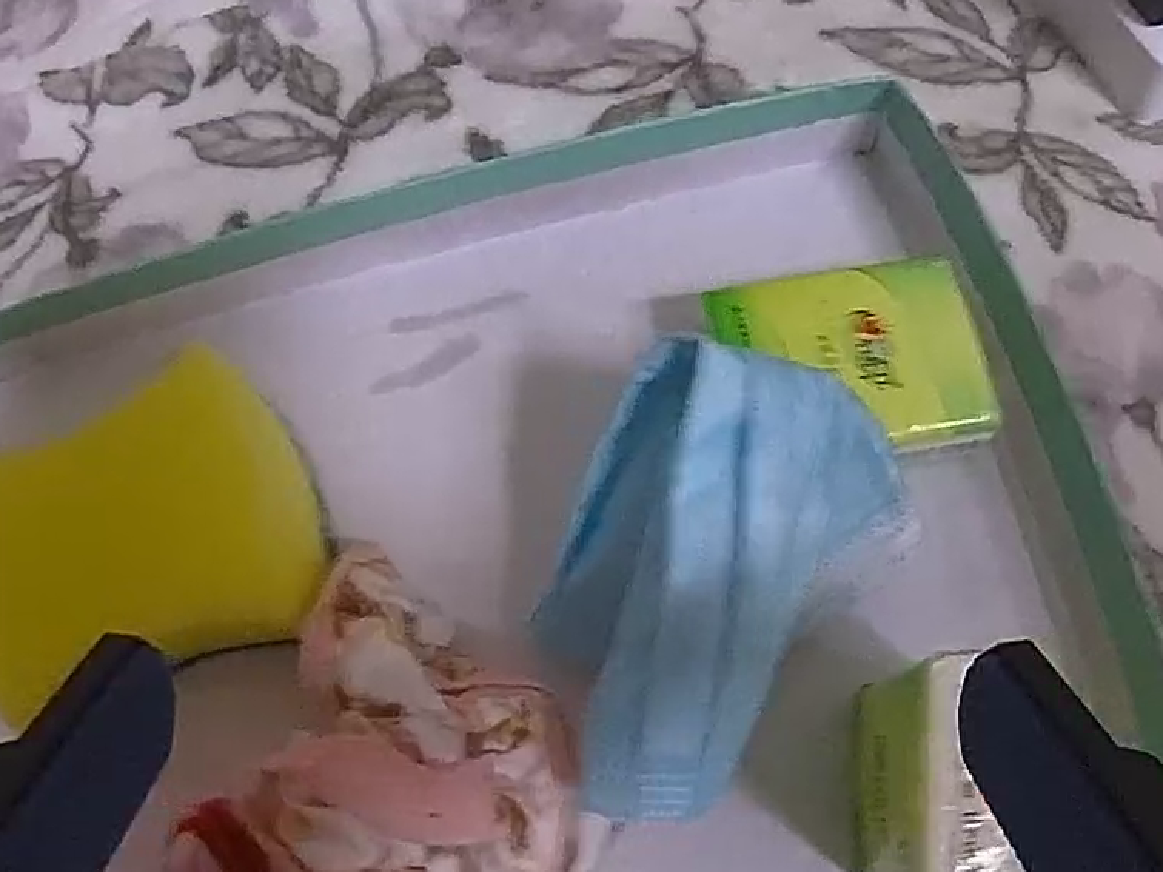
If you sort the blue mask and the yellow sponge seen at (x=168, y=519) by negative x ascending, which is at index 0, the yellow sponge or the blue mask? the blue mask
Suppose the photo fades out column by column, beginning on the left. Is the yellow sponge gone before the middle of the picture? yes
